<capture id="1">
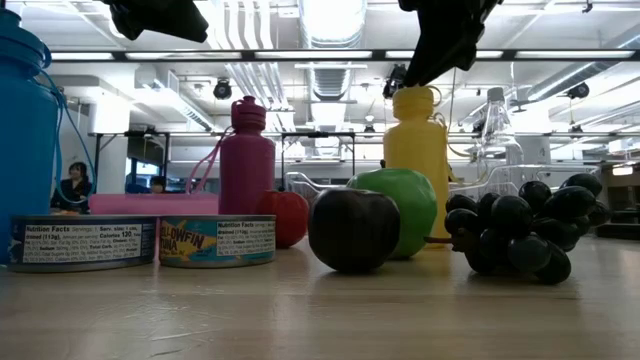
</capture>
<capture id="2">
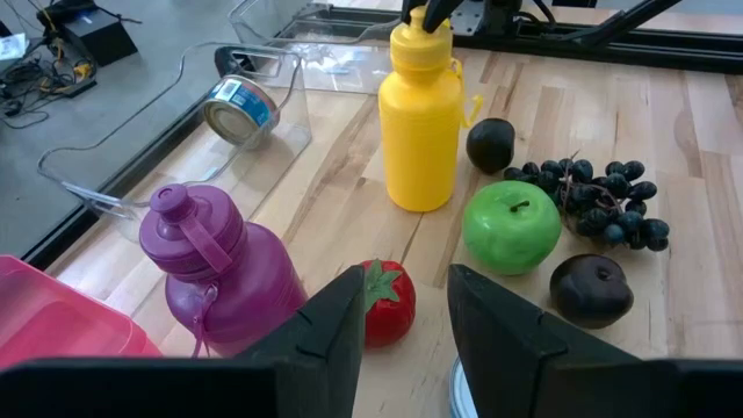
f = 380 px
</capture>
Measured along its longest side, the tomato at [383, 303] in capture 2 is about 62mm.
